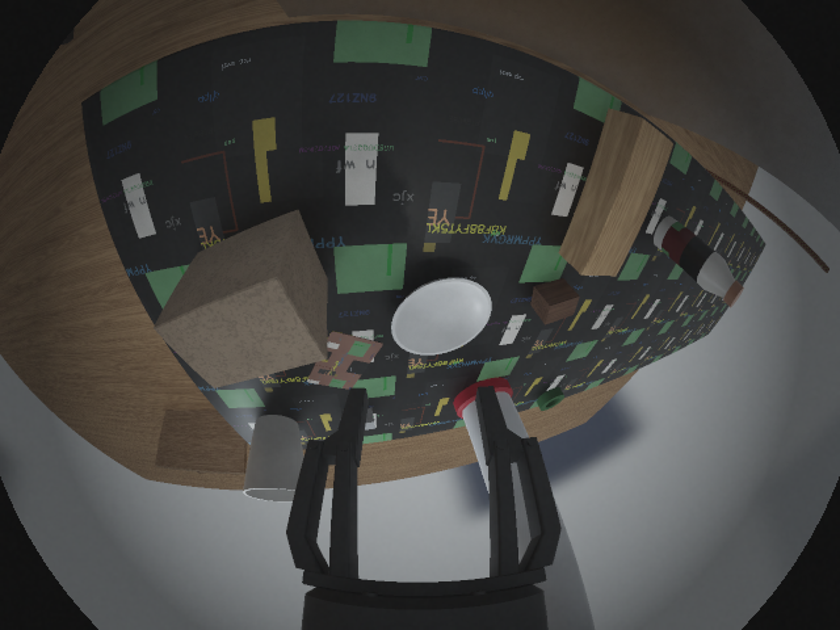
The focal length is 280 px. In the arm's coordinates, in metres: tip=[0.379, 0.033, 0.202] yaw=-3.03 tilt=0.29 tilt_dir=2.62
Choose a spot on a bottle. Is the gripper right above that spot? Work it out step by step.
Bottle: pixel (697, 260)
Spot straight below the gripper: (390, 281)
Offset right in the image ≈ 0.335 m
Offset up in the image ≈ 0.034 m
Image right, in the arm's axes = (cos(yaw), sin(yaw)) = (cos(-3.03), sin(-3.03)) = (-0.994, -0.111)
Image up, in the arm's axes = (-sin(yaw), cos(yaw)) = (0.111, -0.994)
Move = offset right × image right + offset up × image up = 0.335 × (-0.994, -0.111) + 0.034 × (0.111, -0.994) = (-0.329, -0.071) m
Target = tip + move = (0.379, 0.033) + (-0.329, -0.071) = (0.050, -0.038) m
Distance to move = √((-0.329)² + (-0.071)²) = 0.337 m
Lined up (within 0.02 m)? 0.337 ≥ 0.02, so no
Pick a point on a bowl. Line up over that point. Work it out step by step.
Bowl: pixel (441, 316)
Spot straight below the gripper: (390, 281)
Offset right in the image ≈ 0.044 m
Offset up in the image ≈ -0.047 m
Image right, in the arm's axes = (cos(yaw), sin(yaw)) = (cos(-3.03), sin(-3.03)) = (-0.994, -0.111)
Image up, in the arm's axes = (-sin(yaw), cos(yaw)) = (0.111, -0.994)
Move = offset right × image right + offset up × image up = 0.044 × (-0.994, -0.111) + (-0.047) × (0.111, -0.994) = (-0.049, 0.042) m
Target = tip + move = (0.379, 0.033) + (-0.049, 0.042) = (0.330, 0.075) m
Distance to move = √((-0.049)² + 0.042²) = 0.065 m
Lined up before the move (within 0.02 m)? 0.065 ≥ 0.02, so no
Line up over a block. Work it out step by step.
Block: pixel (554, 301)
Spot straight below the gripper: (390, 281)
Offset right in the image ≈ 0.152 m
Offset up in the image ≈ -0.031 m
Image right, in the arm's axes = (cos(yaw), sin(yaw)) = (cos(-3.03), sin(-3.03)) = (-0.994, -0.111)
Image up, in the arm's axes = (-sin(yaw), cos(yaw)) = (0.111, -0.994)
Move = offset right × image right + offset up × image up = 0.152 × (-0.994, -0.111) + (-0.031) × (0.111, -0.994) = (-0.155, 0.014) m
Target = tip + move = (0.379, 0.033) + (-0.155, 0.014) = (0.224, 0.047) m
Distance to move = √((-0.155)² + 0.014²) = 0.156 m
Lined up before the move (within 0.02 m)? 0.156 ≥ 0.02, so no
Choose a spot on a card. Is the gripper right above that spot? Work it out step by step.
Card: pixel (344, 360)
Spot straight below the gripper: (390, 281)
Offset right in the image ≈ -0.055 m
Offset up in the image ≈ -0.087 m
Image right, in the arm's axes = (cos(yaw), sin(yaw)) = (cos(-3.03), sin(-3.03)) = (-0.994, -0.111)
Image up, in the arm's axes = (-sin(yaw), cos(yaw)) = (0.111, -0.994)
Move = offset right × image right + offset up × image up = -0.055 × (-0.994, -0.111) + (-0.087) × (0.111, -0.994) = (0.045, 0.093) m
Target = tip + move = (0.379, 0.033) + (0.045, 0.093) = (0.424, 0.126) m
Distance to move = √(0.045² + 0.093²) = 0.103 m
Lined up (within 0.02 m)? 0.103 ≥ 0.02, so no
